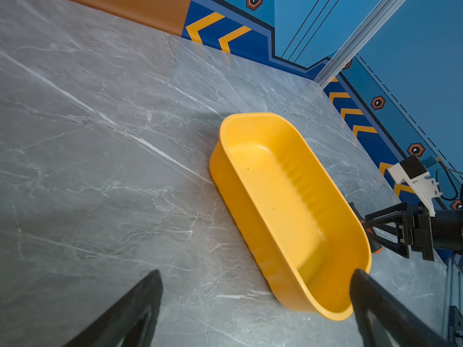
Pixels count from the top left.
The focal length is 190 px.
- Before grasping the yellow bin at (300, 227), does the gripper need to go left? (yes/no)
= no
- For this image, determine the depth of the yellow bin. Give it in cm.
= 30.8
